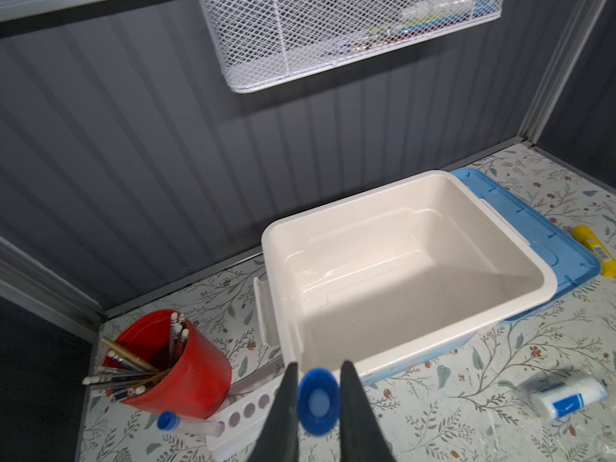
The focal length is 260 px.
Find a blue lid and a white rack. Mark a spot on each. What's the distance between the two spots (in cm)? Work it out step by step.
Blue lid: pixel (319, 405), depth ≈ 7.3 cm
White rack: pixel (283, 35), depth ≈ 28.9 cm
Offset across the image ≈ 24.5 cm
Depth offset = 28.9 - 7.3 = 21.6 cm
Distance = sqrt(offset across the image^2 + depth offset^2) = sqrt(24.5^2 + 21.6^2) = 32.7 cm
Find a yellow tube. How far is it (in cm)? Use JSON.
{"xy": [584, 235], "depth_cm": 50.3}
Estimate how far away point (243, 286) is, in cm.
55.2
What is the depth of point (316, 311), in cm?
49.5
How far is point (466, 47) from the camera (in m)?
0.533
